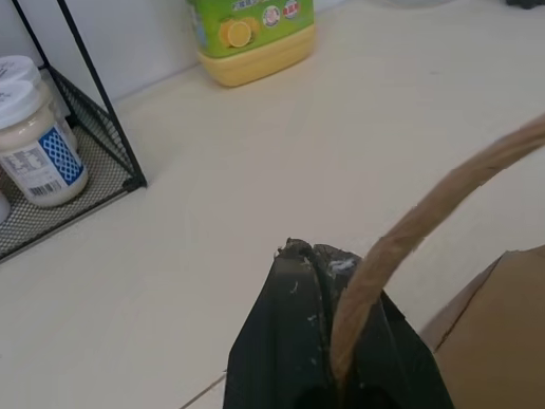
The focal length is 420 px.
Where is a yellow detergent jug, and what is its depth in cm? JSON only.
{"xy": [251, 20], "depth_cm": 43.8}
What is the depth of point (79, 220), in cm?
36.1
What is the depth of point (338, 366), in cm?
6.2
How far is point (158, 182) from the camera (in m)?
0.38
